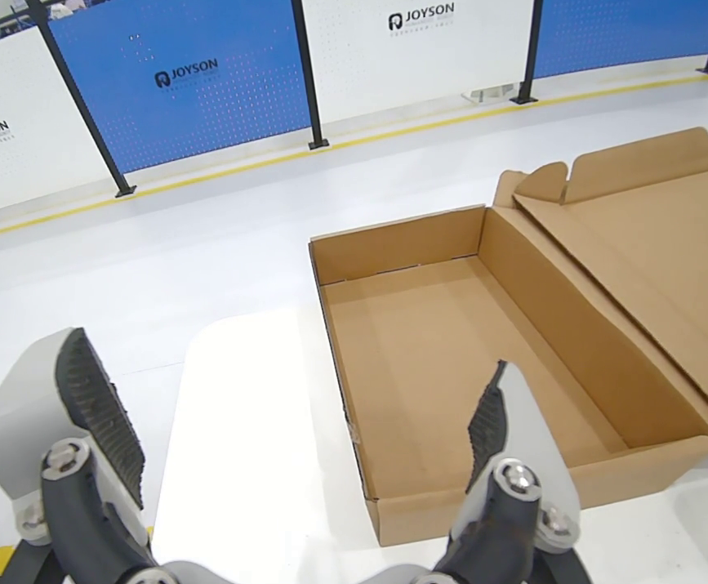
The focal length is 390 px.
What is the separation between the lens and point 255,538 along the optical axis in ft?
0.876

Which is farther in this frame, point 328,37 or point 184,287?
point 328,37

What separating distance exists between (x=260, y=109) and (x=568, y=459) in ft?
9.635

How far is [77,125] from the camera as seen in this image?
252.4 cm

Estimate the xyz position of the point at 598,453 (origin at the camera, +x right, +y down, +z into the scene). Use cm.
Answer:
(18.7, 12.3, 31.1)

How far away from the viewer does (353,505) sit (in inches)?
11.38

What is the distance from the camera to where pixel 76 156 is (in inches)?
103.11

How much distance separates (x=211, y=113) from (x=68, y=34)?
0.962 metres

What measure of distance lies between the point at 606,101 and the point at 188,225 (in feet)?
9.188

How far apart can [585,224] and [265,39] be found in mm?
2636

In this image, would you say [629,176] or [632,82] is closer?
[629,176]

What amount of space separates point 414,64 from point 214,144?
4.725ft

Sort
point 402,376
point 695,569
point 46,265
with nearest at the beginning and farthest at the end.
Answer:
point 695,569 → point 402,376 → point 46,265

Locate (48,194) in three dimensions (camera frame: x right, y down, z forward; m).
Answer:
(-2.298, -0.769, 2.695)

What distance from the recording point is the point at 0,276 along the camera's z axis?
6.477ft

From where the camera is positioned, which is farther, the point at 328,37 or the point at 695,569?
the point at 328,37

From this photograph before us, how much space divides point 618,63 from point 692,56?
1.901 feet

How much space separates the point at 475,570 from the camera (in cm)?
6.7

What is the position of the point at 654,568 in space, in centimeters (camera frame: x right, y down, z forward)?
(19.4, 17.4, 24.4)

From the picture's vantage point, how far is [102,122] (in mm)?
2568

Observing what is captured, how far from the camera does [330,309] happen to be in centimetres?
46.0

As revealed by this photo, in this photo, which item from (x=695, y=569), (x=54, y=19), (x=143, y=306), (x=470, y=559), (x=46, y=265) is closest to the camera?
(x=470, y=559)

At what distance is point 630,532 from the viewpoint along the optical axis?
0.262 m
